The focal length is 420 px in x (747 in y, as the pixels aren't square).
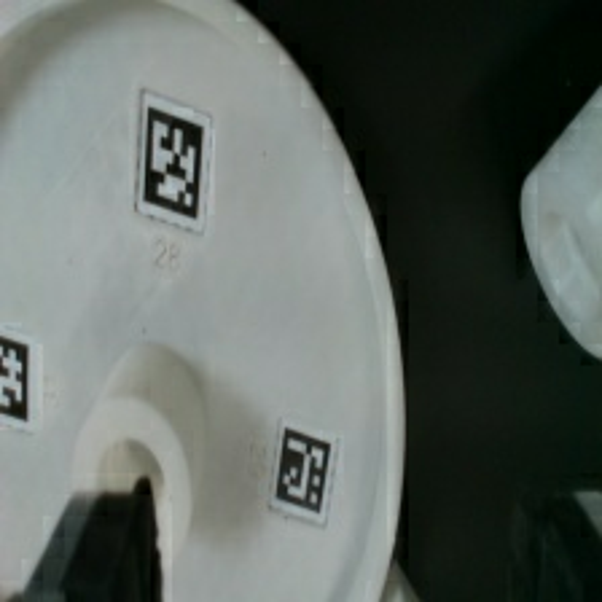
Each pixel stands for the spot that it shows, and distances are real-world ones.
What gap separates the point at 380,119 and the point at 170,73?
0.258 ft

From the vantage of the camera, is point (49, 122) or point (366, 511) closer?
point (49, 122)

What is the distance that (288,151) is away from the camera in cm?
16.1

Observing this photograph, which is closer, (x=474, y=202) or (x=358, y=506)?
(x=474, y=202)

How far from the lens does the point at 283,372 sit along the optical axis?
0.586 ft

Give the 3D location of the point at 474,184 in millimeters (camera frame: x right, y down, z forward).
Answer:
(67, -25, 167)

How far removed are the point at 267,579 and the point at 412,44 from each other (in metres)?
0.14

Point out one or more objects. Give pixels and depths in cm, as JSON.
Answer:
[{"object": "leg", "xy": [560, 243], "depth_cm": 14.5}, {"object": "disc", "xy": [243, 296], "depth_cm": 17.3}]

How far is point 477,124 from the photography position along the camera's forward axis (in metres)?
0.16

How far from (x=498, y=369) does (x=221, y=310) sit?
0.12 metres

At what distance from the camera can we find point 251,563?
7.74 inches

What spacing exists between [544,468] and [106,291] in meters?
0.19

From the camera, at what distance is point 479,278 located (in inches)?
6.87

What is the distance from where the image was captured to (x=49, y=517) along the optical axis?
0.19 m

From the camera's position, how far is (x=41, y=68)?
15.5cm

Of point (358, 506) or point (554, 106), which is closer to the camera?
point (554, 106)

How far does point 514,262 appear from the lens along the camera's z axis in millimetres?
173

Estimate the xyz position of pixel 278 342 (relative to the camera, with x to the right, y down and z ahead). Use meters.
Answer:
(-0.011, 0.011, 0.176)
